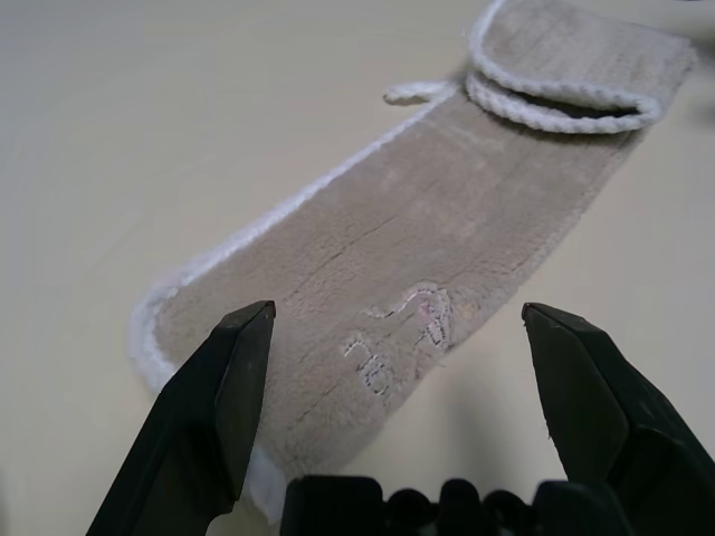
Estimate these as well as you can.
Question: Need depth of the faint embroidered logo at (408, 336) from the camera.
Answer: 0.178 m.

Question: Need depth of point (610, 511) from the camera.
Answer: 0.062 m.

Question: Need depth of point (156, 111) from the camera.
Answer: 0.303 m.

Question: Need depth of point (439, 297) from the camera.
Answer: 0.188 m.

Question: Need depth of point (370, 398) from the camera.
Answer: 0.165 m.

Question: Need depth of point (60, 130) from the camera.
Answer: 0.293 m.

